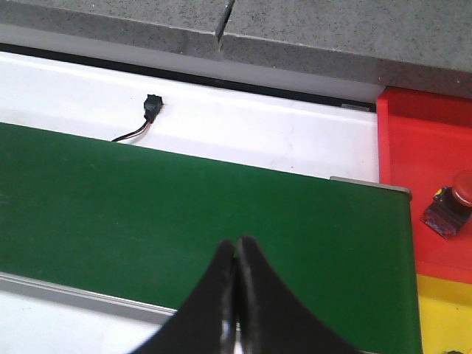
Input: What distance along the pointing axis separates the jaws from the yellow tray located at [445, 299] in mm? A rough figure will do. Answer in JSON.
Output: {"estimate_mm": 194}
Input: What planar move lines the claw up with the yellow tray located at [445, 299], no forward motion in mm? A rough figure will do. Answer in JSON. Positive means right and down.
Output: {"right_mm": 202, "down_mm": 174}
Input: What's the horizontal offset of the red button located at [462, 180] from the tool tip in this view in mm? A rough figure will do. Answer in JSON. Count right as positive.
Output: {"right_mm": 216}
